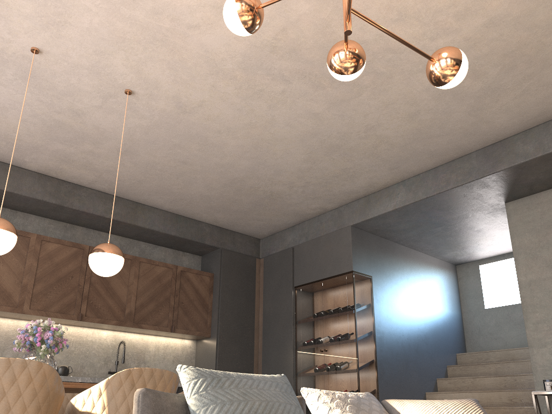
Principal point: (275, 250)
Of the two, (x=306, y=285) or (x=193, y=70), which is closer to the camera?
(x=193, y=70)

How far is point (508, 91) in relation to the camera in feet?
12.4

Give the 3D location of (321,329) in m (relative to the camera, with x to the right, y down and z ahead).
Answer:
(0.55, 0.95, 5.71)

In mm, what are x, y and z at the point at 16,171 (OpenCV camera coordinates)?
(-2712, -827, 4984)

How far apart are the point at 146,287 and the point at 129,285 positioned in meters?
0.23

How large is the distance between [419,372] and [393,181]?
2.40 meters

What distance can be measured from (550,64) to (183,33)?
2.67 m

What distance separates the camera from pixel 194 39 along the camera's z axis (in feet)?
10.8

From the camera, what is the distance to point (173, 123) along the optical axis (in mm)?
4237

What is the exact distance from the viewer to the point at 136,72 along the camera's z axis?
361cm

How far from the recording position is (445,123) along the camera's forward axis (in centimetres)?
421

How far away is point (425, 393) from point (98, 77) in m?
4.96

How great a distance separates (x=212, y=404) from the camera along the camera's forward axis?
164 centimetres

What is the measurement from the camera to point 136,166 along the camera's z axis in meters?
4.98

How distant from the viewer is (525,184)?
183 inches

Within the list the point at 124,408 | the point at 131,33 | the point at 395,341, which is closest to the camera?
the point at 124,408

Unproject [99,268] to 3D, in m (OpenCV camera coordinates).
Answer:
(-1.21, 0.12, 3.26)

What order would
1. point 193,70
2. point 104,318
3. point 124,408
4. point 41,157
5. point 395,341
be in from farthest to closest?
point 395,341 → point 104,318 → point 41,157 → point 193,70 → point 124,408

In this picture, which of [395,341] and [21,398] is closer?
[21,398]

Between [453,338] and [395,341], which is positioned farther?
[453,338]

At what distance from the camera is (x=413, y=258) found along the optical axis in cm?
643

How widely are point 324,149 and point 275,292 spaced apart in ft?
8.01

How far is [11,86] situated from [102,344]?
9.94 feet
